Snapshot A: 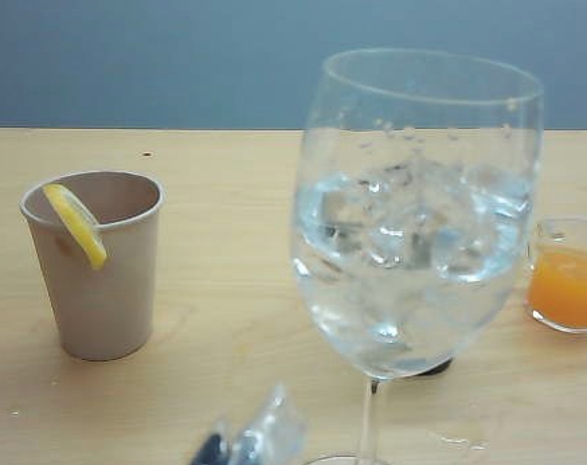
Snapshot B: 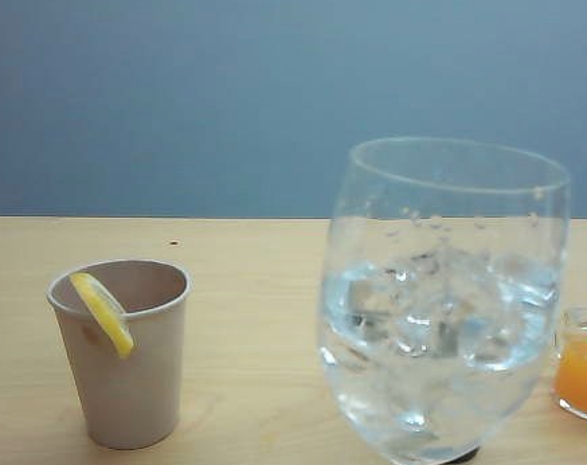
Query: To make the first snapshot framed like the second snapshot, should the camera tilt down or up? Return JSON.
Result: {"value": "up"}
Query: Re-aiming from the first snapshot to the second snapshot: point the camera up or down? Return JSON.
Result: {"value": "up"}
